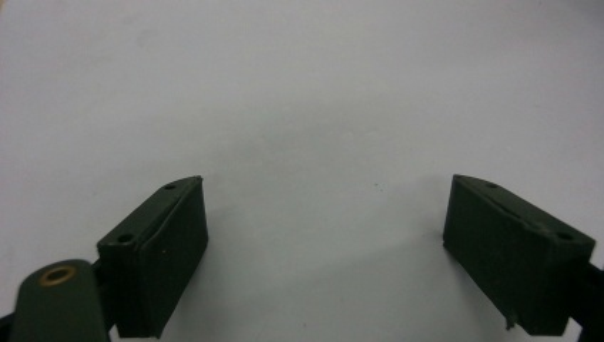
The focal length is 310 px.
[INFO] the spot at (459, 210) depth (from camera): 8.0 centimeters.
[INFO] depth at the spot at (322, 17): 15.7 centimeters.
[INFO] farthest of the spot at (202, 220) and the spot at (329, 144): The spot at (329, 144).
[INFO] direct distance the spot at (487, 328)–the spot at (39, 33): 21.7 centimeters.
[INFO] depth of the spot at (252, 161): 11.2 centimeters.
[INFO] estimated depth of the spot at (487, 328): 8.1 centimeters.
[INFO] distance between the spot at (202, 220) and the spot at (322, 17): 12.1 centimeters.
